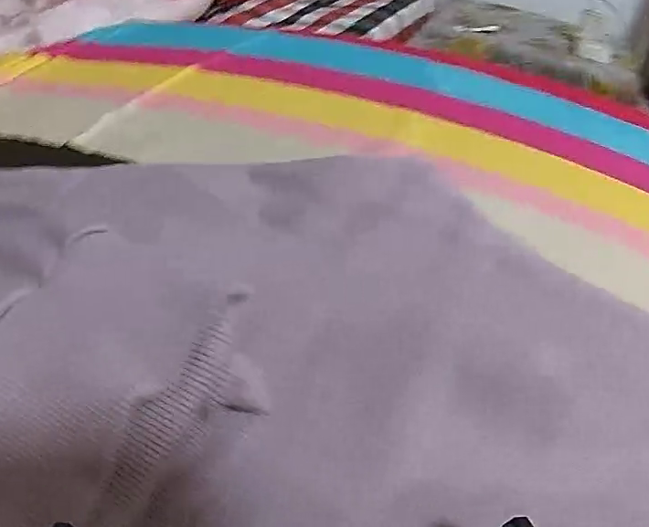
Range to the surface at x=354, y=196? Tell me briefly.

It's roughly 23 cm from the lens.

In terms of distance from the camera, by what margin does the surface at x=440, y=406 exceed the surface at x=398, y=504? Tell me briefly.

Estimated 2 cm.

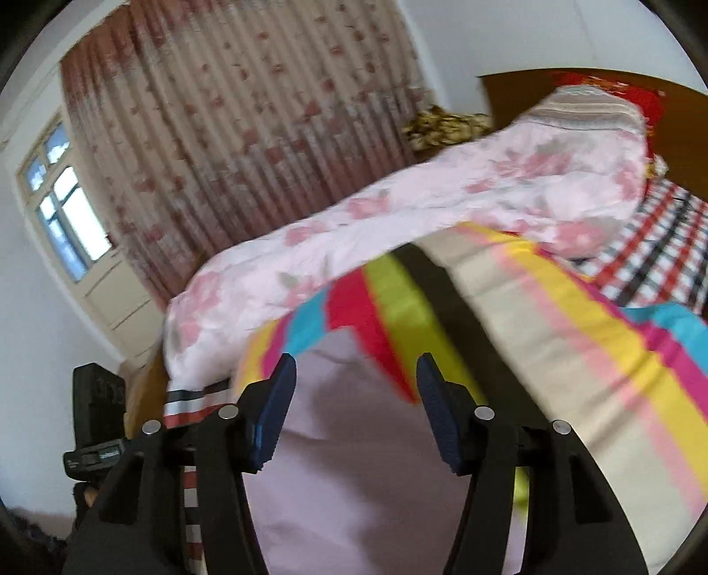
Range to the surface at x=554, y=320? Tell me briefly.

It's roughly 21 cm from the lens.

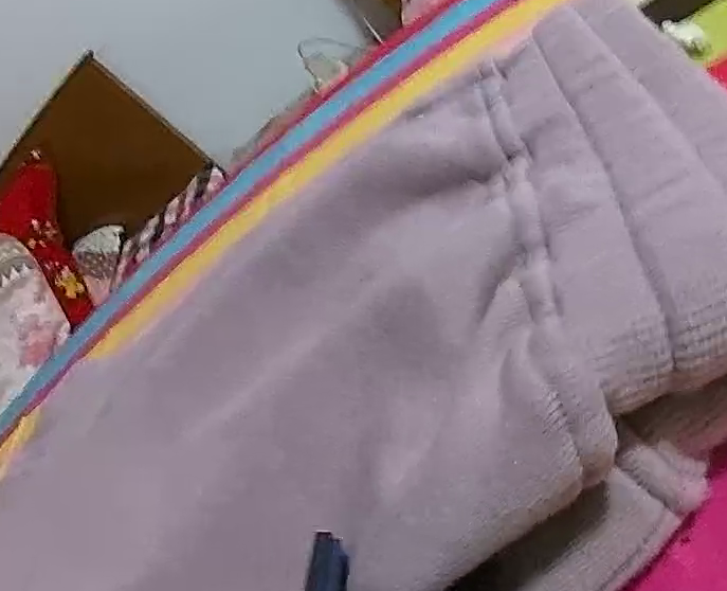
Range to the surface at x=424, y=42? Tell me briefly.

It's roughly 48 cm from the lens.

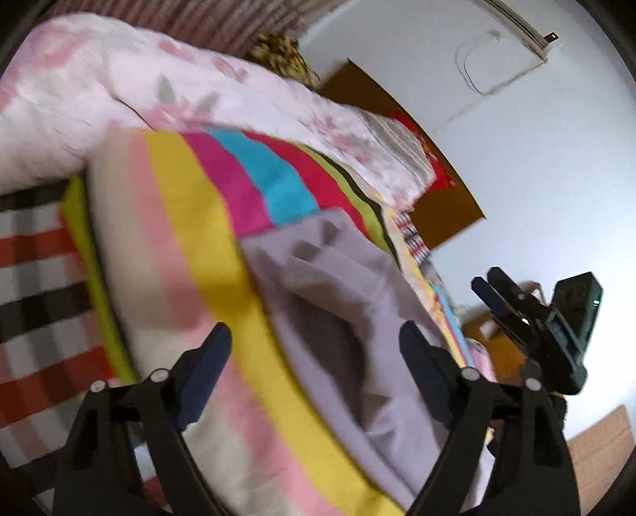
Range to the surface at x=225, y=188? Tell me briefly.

It's roughly 19 cm from the lens.

